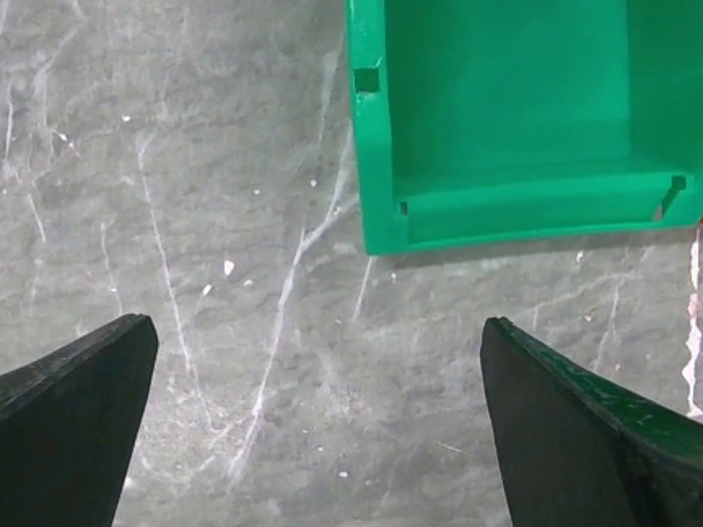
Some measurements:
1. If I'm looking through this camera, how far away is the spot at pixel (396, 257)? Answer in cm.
Estimated at 26.1 centimetres.
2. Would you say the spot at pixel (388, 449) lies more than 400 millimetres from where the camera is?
no
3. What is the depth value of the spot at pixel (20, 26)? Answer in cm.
24.5 centimetres, roughly.
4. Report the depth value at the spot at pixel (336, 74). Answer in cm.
It's about 24.9 centimetres away.
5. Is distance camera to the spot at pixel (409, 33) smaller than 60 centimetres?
yes
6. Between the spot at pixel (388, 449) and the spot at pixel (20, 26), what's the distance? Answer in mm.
My estimate is 228 millimetres.
